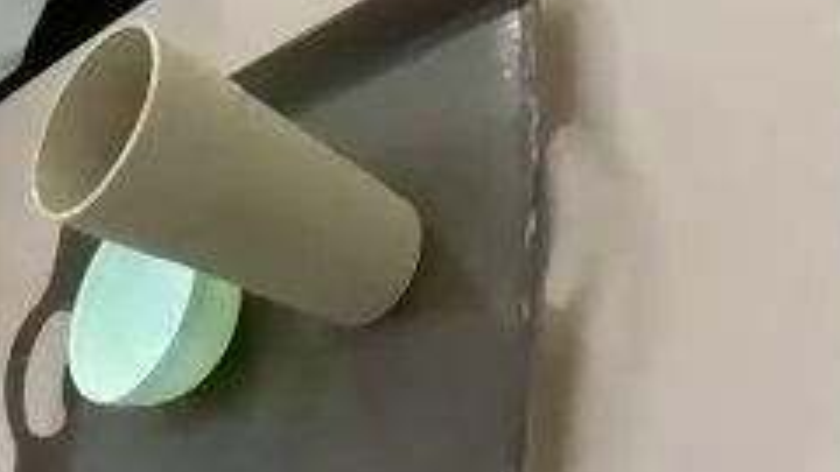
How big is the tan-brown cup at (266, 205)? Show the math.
True size ≈ 17.1 cm
Edge pixels: (58, 101), (412, 278)
Size in pixels = √((412 − 58)² + (278 − 101)²) = 396 px
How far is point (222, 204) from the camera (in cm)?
48.8
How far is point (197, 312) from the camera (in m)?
0.605
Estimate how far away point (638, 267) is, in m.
0.463
